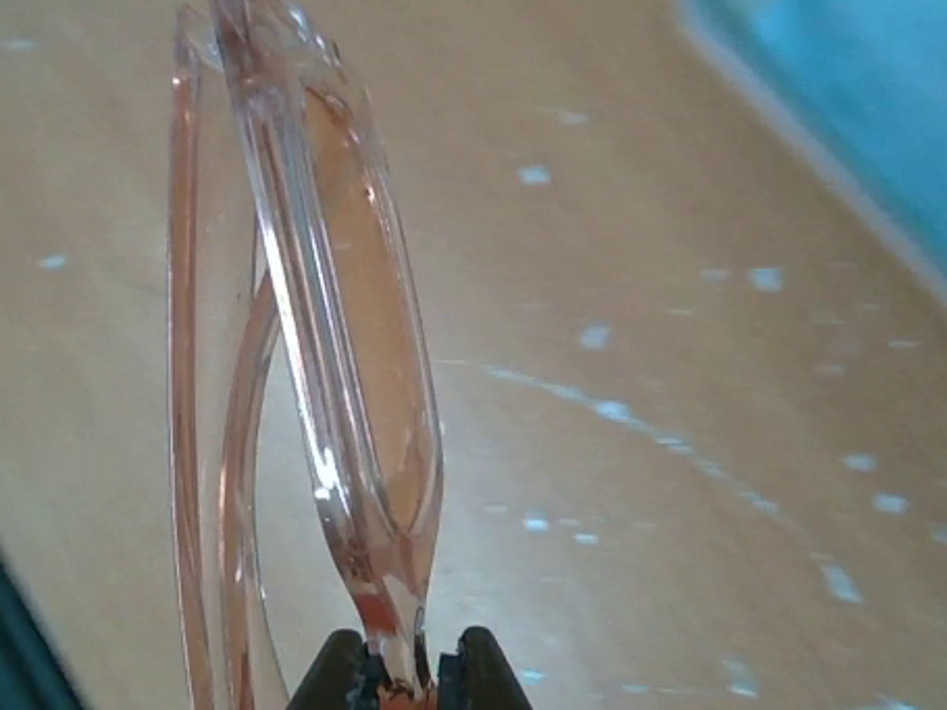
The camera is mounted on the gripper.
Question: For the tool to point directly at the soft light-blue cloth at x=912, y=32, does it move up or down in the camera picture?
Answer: up

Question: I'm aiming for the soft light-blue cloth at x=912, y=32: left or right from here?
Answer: right

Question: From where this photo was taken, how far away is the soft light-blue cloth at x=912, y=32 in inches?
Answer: 7.3

